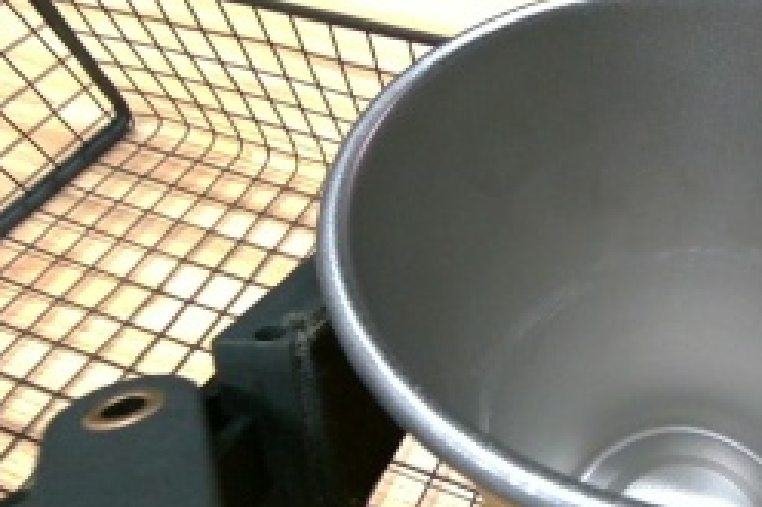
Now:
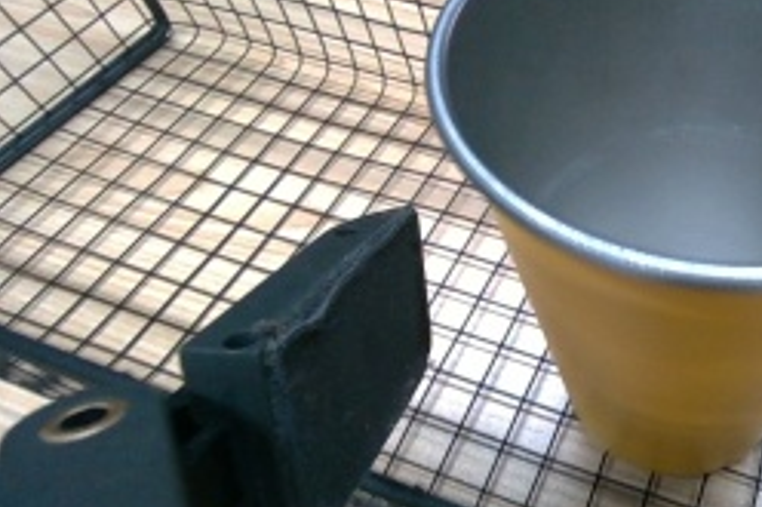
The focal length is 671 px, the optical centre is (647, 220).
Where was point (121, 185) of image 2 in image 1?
[68, 302]
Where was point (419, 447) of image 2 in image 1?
out of view
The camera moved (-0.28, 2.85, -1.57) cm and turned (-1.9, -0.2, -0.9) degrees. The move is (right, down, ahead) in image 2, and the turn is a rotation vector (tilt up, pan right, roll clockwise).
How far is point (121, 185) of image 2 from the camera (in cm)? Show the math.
In image 1: (68, 302)
Lens distortion: small
Without the rotation = (68, 302) rotated by (1.9, 0.2, 0.9) degrees = (73, 270)
Disparity in y = 270 − 185 = 85 px
Pixels from centre = 270 − 220 = 50 px
Depth = (focal length × move down − pixels from centre × move ahead) / disparity = (671 × 2.85 − 50 × (-1.57)) / 85 = (1912.35 − (-78.5)) / 85 = 1990.85 / 85 = 23.4 cm
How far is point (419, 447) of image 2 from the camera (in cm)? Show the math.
In image 1: out of view, so can't triangulate
Depth by eye ≈ 17.6 cm
